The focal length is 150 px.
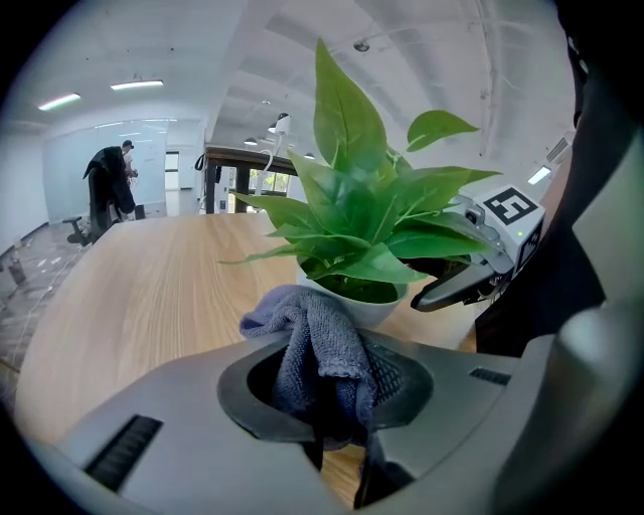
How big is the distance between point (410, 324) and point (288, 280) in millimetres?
230

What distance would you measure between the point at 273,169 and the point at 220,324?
768 mm

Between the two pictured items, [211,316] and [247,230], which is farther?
[247,230]

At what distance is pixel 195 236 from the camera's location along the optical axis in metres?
0.34

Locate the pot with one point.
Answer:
(354, 303)

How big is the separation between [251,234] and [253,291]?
0.25 meters

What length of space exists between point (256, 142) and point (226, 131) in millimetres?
1139

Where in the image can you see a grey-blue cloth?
(317, 343)

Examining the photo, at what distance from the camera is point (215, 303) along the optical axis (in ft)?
0.61

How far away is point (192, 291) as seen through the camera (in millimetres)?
190

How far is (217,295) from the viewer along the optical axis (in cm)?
19.9

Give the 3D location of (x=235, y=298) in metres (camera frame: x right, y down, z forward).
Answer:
(-0.123, 0.060, 0.203)

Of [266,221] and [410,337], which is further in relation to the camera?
[266,221]

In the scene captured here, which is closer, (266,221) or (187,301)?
(187,301)

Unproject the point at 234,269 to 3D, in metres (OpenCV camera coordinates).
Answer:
(-0.159, 0.021, 0.263)

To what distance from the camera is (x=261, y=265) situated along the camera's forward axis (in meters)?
0.29

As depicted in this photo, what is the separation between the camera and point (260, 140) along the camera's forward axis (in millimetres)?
4562

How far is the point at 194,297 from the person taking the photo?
18.2 cm

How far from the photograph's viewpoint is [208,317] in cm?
16.2
